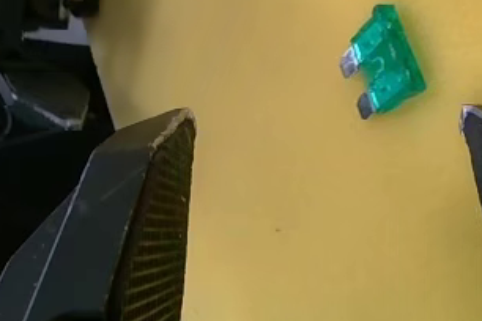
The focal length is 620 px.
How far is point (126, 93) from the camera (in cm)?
25.2
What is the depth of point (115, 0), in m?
0.263
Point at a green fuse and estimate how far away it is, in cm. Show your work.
Location: (381, 52)
Opposite edges: (363, 26), (395, 107)
Size in the image = √((395 − 363)² + (107 − 26)²) = 87 px
Real size ≈ 1.7 cm
Distance from the camera = focal length × real size / size in the image = 620 × 1.7 / 87 = 12.1 cm
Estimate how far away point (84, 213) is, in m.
0.069
